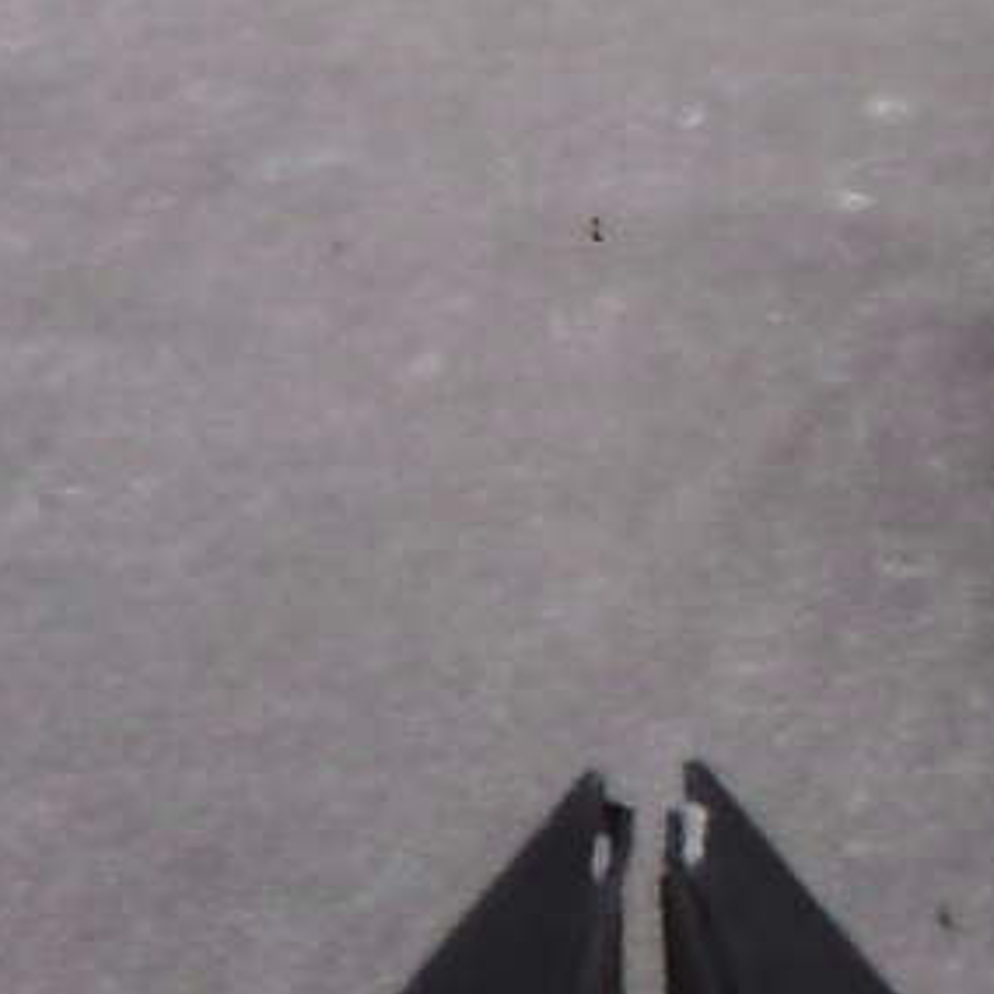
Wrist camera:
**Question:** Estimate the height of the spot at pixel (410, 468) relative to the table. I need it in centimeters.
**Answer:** Its height is 0.0 cm.

